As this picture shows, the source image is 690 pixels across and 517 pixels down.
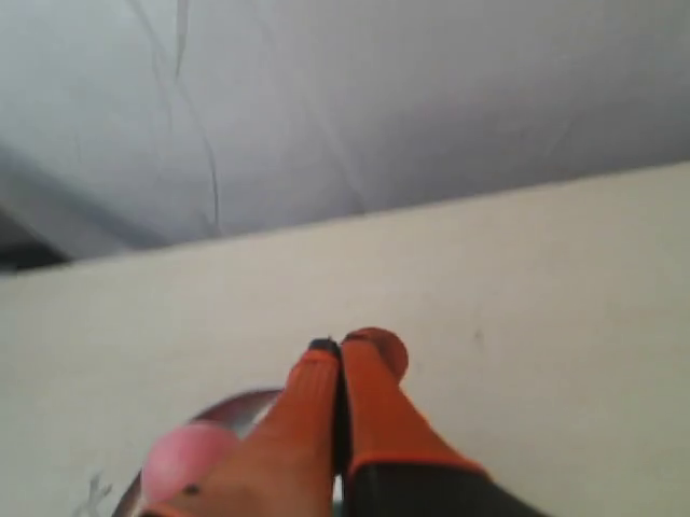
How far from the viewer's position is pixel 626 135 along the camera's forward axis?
0.624 meters

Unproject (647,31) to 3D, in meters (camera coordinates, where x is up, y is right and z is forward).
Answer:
(0.204, 0.301, 0.531)

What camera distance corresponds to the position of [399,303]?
0.505 m

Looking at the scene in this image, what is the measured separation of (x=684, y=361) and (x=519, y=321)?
0.384 feet

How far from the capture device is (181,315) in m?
0.604

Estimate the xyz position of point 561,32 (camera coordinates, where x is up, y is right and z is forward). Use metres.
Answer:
(0.208, 0.221, 0.545)

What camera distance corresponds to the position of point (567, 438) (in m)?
0.368

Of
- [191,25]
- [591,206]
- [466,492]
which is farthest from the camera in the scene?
[191,25]

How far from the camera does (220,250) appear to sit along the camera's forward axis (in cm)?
66.8

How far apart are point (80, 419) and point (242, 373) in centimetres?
18.0

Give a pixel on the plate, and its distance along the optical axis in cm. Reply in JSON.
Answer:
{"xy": [232, 409], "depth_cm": 48.0}

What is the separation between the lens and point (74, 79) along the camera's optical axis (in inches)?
27.10

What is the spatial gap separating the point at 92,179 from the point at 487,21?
0.629 metres

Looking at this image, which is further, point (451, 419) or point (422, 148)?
point (422, 148)

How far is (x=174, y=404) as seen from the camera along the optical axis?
512mm

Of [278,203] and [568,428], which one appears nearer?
[568,428]

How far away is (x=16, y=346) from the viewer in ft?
2.203

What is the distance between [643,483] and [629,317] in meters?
0.127
